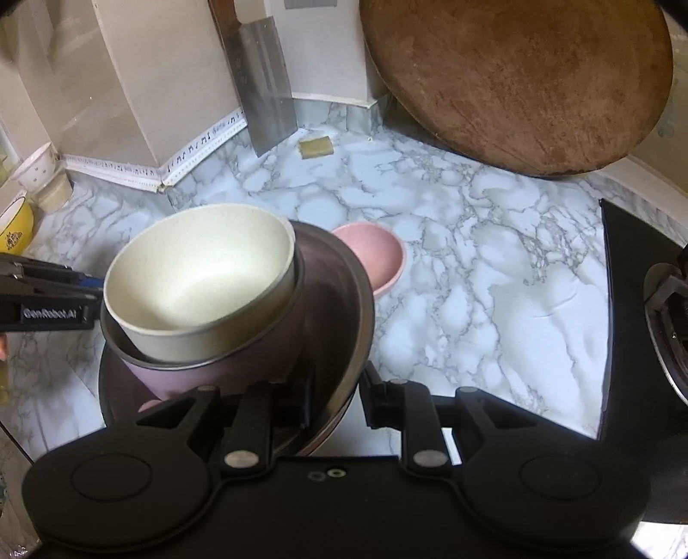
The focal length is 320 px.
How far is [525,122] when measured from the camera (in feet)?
0.992

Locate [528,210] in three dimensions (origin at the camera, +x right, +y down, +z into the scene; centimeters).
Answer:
(23.2, -10.0, 33.1)

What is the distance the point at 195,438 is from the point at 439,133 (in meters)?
0.431

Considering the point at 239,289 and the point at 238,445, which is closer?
the point at 238,445

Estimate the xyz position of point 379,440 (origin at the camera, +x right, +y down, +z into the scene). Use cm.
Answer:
(3.1, 10.7, 21.3)

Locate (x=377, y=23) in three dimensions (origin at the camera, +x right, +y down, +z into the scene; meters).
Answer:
(0.046, -0.309, 0.269)

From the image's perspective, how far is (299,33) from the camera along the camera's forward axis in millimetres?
332

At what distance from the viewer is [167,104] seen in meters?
0.277

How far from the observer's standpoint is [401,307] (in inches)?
10.78

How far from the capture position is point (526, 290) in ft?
0.891

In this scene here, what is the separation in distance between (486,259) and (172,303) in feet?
0.913

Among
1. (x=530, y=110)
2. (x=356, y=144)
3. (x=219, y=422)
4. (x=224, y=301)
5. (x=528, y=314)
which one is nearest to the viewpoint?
(x=219, y=422)

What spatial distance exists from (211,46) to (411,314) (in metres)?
0.383

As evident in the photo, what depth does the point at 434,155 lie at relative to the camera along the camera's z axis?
0.399 m

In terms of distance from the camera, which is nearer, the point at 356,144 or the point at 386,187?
the point at 386,187

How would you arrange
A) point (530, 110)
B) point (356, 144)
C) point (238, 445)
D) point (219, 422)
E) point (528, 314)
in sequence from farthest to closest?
point (356, 144)
point (530, 110)
point (528, 314)
point (219, 422)
point (238, 445)

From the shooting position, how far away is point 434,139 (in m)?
0.421

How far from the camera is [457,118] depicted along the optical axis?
0.343 m

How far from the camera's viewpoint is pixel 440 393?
0.228m

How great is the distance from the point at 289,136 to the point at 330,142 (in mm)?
88

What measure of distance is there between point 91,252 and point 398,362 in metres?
0.429

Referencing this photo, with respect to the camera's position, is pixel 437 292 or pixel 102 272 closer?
pixel 437 292

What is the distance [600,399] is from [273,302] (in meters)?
0.287
